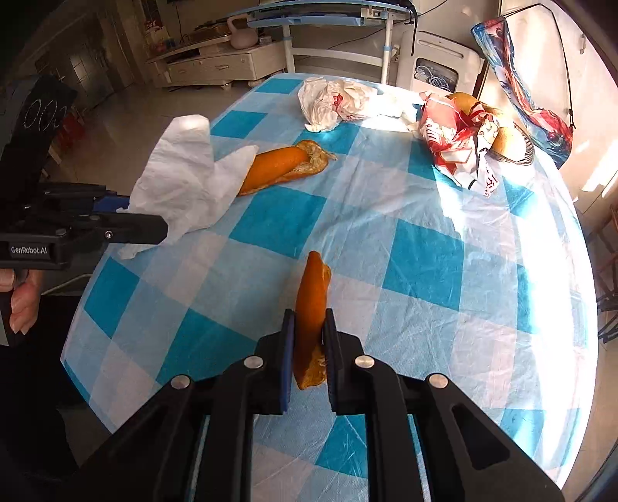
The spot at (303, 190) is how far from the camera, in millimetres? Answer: 181
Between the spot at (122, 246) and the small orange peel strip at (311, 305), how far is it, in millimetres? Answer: 181
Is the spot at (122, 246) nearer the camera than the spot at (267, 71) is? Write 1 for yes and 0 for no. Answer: 1
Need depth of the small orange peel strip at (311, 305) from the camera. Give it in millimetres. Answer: 113
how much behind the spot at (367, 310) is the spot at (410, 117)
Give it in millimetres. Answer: 94
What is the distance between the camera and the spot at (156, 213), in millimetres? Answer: 136
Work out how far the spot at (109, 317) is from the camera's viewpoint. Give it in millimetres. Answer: 136
